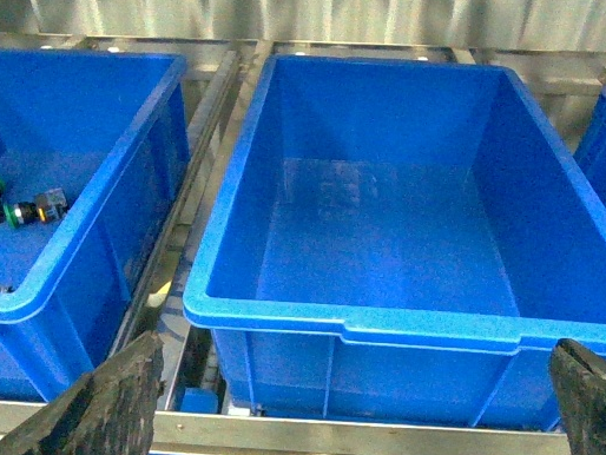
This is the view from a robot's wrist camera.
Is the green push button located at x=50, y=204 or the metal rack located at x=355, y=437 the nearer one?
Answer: metal rack
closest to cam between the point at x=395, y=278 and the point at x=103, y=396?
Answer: point at x=103, y=396
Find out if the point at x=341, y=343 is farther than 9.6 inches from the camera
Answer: yes
